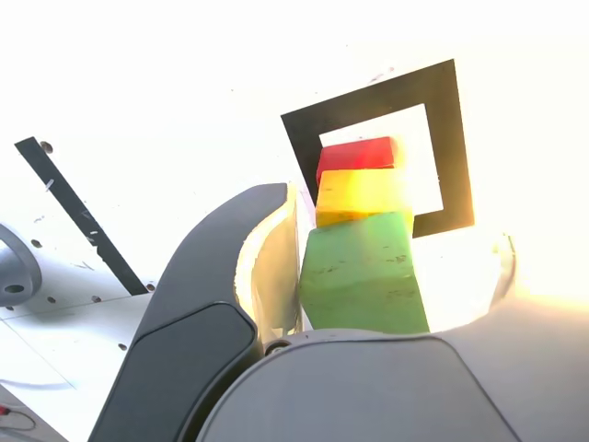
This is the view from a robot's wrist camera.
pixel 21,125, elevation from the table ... 0.0 inches
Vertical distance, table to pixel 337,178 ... 2.2 inches
